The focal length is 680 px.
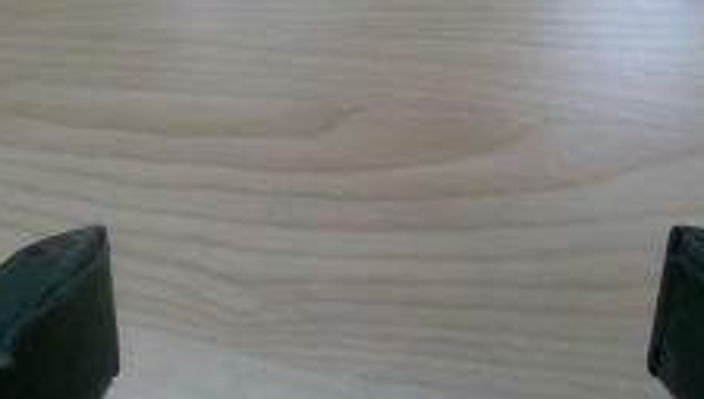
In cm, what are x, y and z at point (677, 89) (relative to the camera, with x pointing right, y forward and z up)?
(9.1, 19.5, 3.1)

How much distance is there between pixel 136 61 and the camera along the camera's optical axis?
0.24m

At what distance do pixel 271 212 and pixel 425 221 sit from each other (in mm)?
42

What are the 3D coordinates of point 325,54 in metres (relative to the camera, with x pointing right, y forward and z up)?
(-0.009, 0.229, 0.048)

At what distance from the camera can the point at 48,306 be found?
0.249 ft

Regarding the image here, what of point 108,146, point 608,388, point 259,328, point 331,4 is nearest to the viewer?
point 608,388

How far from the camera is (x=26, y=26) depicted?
0.27m

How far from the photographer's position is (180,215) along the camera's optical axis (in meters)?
0.19

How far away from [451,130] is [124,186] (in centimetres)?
9.8

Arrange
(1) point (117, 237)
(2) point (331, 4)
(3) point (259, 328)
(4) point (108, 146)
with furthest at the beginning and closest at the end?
(2) point (331, 4)
(4) point (108, 146)
(1) point (117, 237)
(3) point (259, 328)

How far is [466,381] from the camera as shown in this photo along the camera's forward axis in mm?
147

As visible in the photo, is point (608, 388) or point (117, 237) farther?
point (117, 237)

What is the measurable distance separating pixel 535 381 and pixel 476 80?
9.9 cm

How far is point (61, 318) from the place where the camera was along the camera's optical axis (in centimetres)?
7.8

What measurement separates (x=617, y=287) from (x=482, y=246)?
32 millimetres

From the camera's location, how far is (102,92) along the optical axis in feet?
0.77

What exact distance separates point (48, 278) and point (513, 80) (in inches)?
6.26

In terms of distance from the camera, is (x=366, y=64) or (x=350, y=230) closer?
(x=350, y=230)

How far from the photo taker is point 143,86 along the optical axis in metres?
0.23

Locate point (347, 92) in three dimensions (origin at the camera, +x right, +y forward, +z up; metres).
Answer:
(-0.002, 0.215, 0.033)

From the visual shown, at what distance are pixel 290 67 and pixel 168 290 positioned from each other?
89mm

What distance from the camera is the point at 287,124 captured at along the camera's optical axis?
210 millimetres

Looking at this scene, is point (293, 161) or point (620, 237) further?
point (293, 161)
